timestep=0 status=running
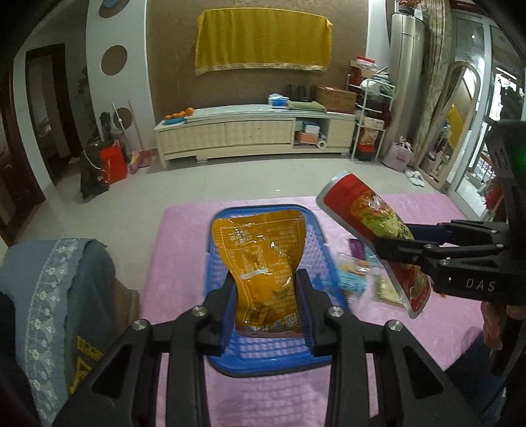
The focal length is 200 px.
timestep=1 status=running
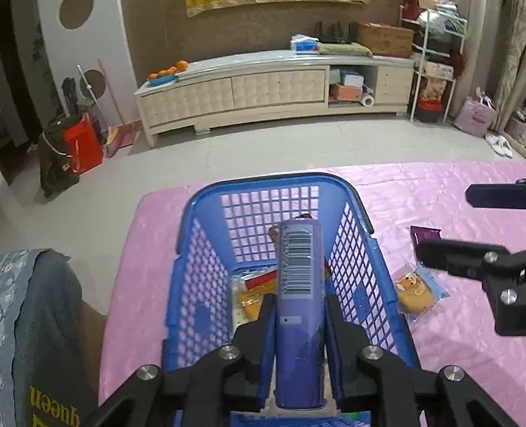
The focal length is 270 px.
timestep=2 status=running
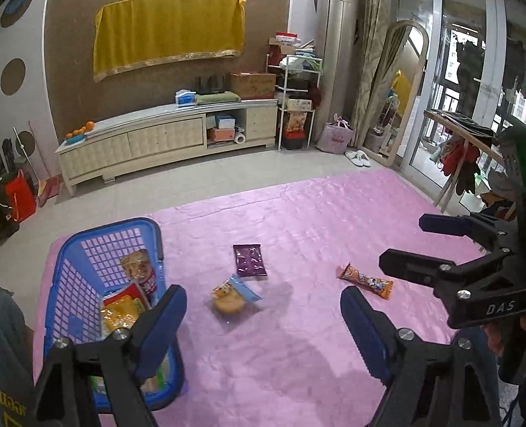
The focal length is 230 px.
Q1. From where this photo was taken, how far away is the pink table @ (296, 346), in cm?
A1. 28.8

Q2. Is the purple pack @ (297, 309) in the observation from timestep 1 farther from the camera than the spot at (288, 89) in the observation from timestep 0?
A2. No

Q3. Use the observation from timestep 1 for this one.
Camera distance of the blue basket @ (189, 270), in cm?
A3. 23.1

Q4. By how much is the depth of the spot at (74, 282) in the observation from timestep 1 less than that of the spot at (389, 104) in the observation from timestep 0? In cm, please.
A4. 79.6

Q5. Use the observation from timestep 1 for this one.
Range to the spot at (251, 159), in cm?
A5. 129.8

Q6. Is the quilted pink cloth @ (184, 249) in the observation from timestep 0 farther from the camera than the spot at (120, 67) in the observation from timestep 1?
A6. No

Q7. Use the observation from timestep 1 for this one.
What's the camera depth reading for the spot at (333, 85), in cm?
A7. 143.9

